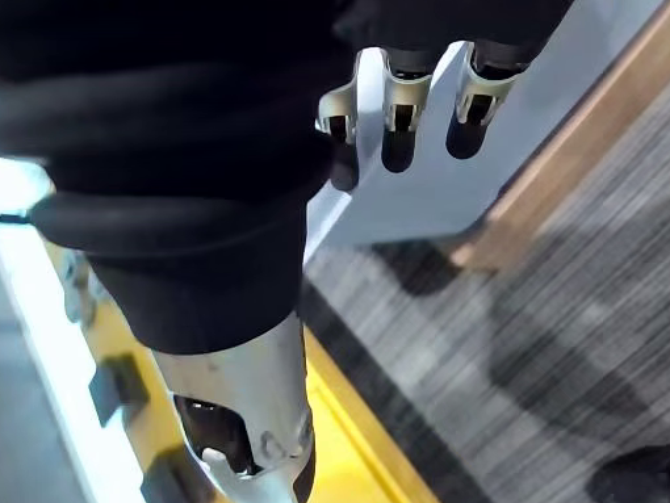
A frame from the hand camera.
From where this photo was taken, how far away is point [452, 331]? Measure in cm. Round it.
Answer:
64 centimeters
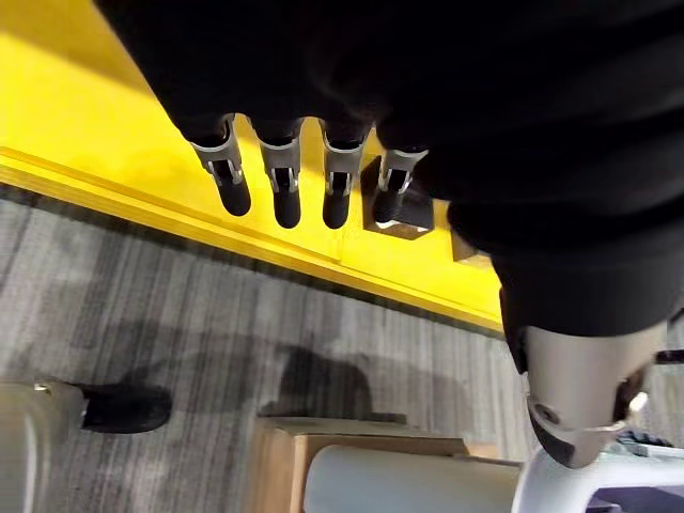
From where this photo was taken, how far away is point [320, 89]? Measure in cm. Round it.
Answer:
7 centimeters
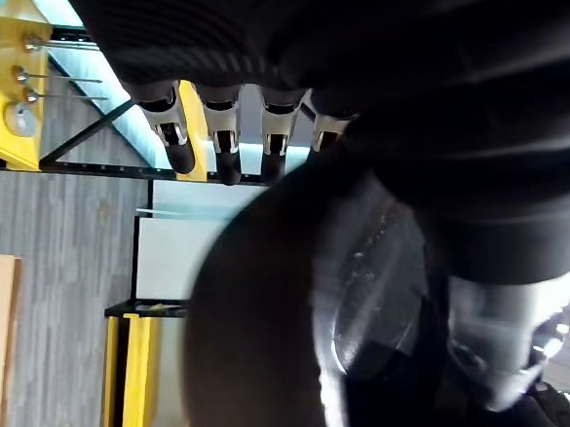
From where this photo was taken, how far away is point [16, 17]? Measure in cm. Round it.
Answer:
74 centimeters
